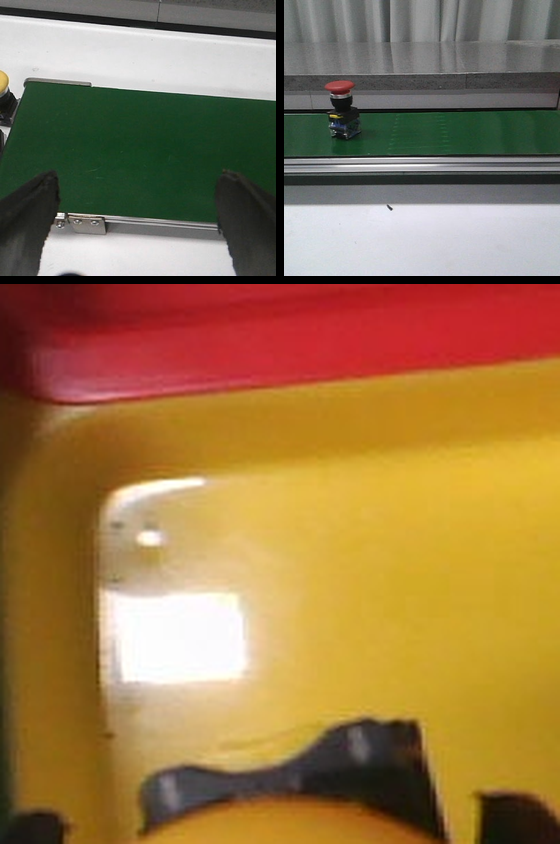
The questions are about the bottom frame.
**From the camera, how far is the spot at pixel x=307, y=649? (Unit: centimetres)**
28.7 centimetres

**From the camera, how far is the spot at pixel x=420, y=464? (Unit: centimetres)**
28.7 centimetres

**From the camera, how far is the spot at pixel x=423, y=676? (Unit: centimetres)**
28.6 centimetres

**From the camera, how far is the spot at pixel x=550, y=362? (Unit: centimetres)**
25.8 centimetres

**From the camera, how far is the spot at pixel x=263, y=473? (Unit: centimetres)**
28.7 centimetres

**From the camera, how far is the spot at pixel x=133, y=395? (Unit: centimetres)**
26.0 centimetres

